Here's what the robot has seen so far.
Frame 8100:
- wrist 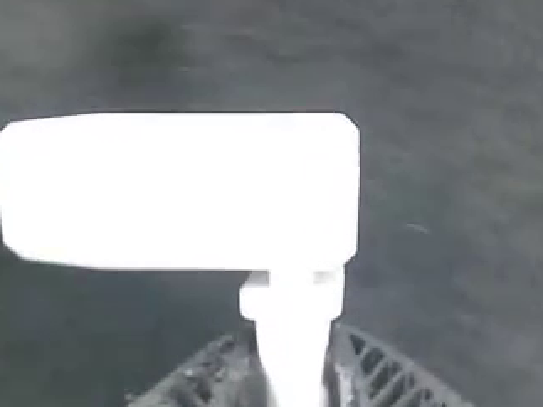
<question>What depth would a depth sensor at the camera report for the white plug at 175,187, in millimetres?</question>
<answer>108 millimetres</answer>
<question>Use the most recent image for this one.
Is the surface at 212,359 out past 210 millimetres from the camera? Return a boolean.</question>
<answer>False</answer>
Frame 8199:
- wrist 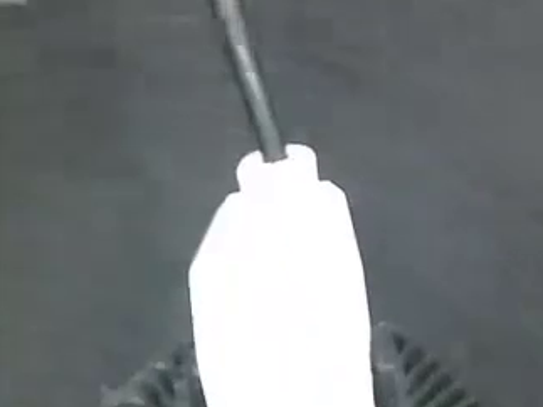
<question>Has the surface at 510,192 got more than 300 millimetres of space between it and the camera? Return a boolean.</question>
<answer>False</answer>
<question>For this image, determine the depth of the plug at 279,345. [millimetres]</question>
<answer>109 millimetres</answer>
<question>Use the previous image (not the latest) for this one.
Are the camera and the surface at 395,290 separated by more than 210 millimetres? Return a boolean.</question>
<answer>False</answer>
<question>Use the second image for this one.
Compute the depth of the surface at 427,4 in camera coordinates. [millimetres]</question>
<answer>140 millimetres</answer>
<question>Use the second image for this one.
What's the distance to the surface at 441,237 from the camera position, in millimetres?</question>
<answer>154 millimetres</answer>
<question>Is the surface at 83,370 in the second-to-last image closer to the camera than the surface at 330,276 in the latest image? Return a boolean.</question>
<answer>False</answer>
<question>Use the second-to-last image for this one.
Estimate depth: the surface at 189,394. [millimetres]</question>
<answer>109 millimetres</answer>
